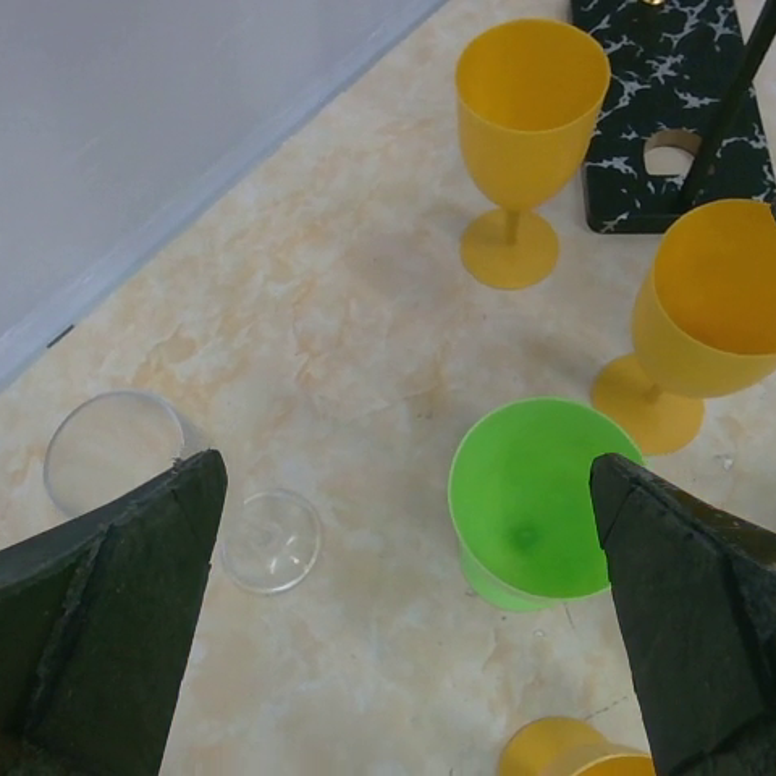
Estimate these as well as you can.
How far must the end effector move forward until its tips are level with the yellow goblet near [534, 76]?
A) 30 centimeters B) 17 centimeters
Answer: A) 30 centimeters
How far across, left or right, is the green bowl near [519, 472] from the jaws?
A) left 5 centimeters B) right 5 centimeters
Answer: B) right 5 centimeters
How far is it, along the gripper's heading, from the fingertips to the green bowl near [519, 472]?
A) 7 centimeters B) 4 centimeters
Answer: A) 7 centimeters
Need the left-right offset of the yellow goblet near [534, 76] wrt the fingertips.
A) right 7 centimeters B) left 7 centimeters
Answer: A) right 7 centimeters
